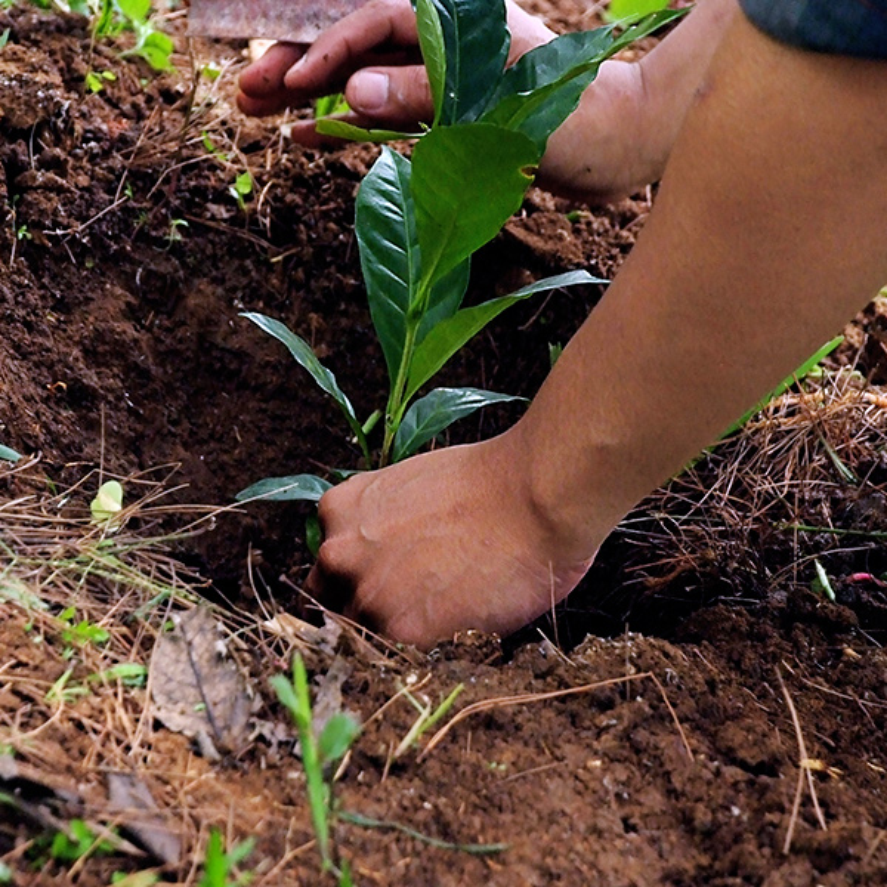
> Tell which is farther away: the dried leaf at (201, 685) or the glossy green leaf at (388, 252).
The glossy green leaf, by depth.
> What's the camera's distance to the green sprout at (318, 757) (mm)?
It's 435mm away.
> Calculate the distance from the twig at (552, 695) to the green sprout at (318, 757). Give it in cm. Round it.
Approximately 12cm.
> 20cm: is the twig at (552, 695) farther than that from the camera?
yes
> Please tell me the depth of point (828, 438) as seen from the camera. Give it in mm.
755mm.
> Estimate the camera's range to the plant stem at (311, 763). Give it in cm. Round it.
The camera is 42cm from the plant stem at (311, 763).
